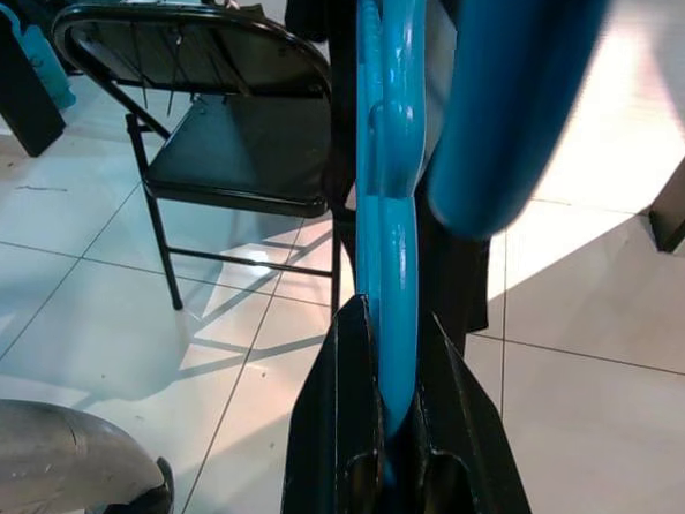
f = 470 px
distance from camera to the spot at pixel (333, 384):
7 centimetres
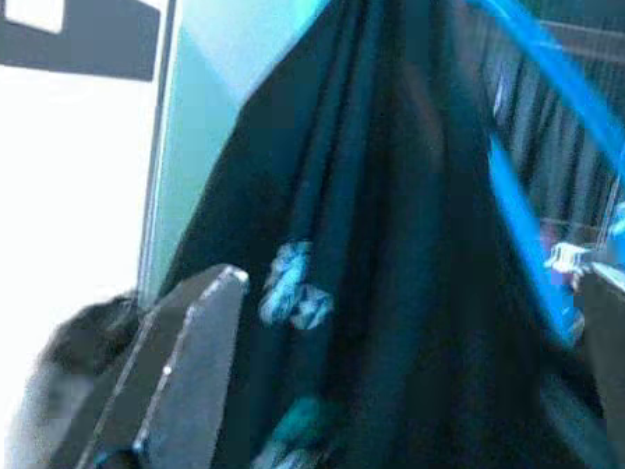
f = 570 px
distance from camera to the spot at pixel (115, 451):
7 centimetres
